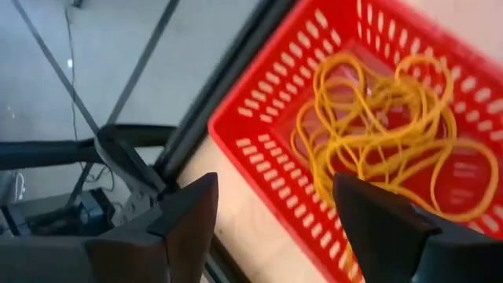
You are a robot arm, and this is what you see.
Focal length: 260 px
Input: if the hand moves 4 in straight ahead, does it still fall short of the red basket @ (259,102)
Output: no
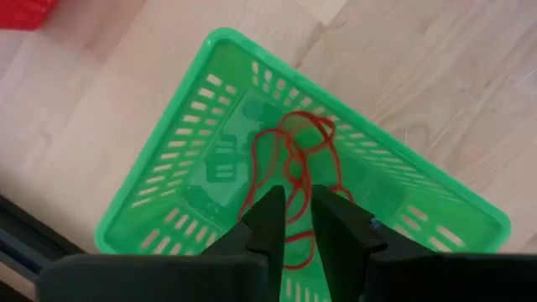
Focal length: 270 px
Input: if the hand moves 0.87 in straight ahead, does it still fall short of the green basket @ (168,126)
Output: no
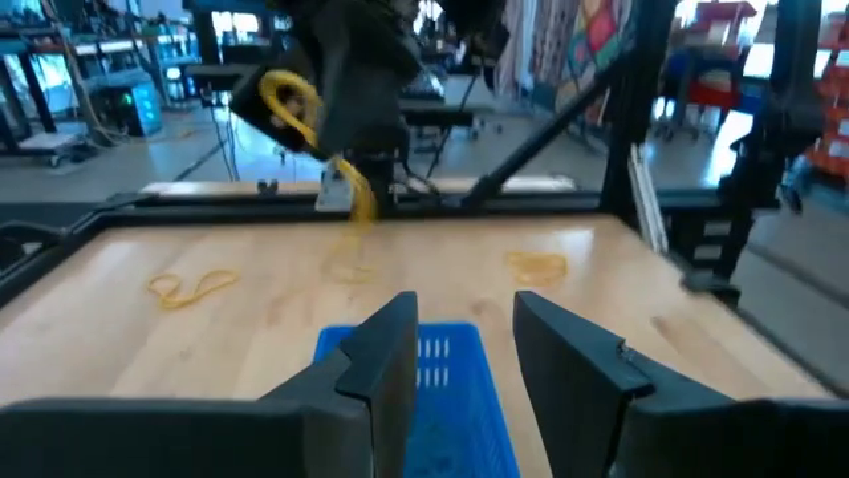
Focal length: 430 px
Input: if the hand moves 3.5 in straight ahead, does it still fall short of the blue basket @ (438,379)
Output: yes
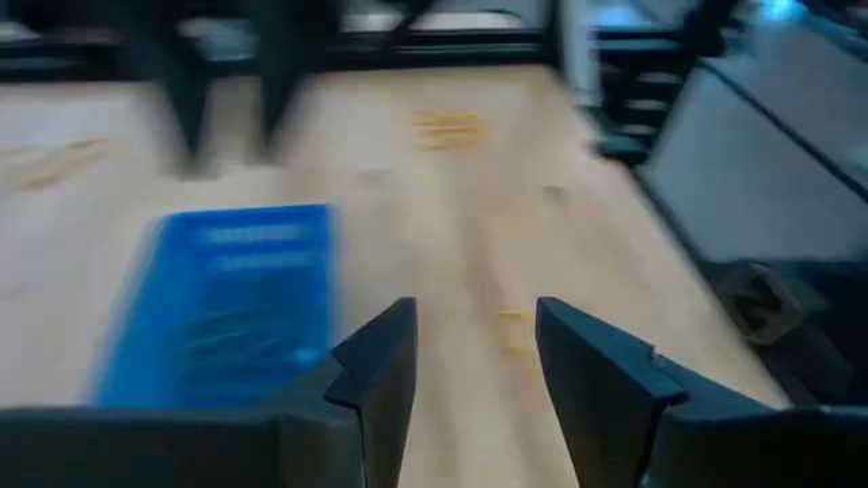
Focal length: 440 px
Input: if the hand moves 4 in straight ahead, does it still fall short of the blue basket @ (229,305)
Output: yes
